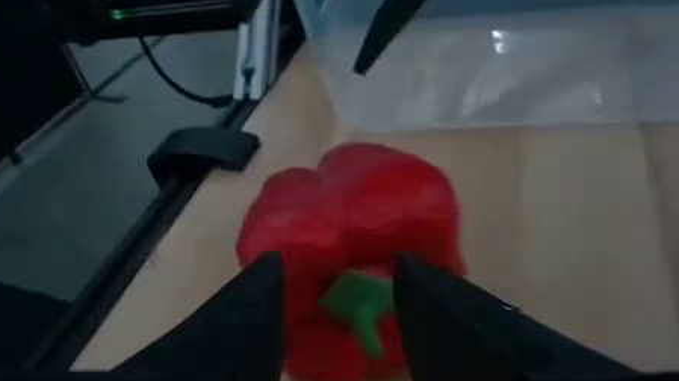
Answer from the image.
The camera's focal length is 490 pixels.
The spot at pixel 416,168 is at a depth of 135 mm.
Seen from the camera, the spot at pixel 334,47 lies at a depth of 236 mm.
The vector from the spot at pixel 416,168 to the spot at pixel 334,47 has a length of 121 mm.
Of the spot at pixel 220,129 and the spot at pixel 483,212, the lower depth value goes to the spot at pixel 483,212.
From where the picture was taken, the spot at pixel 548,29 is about 220 mm away.
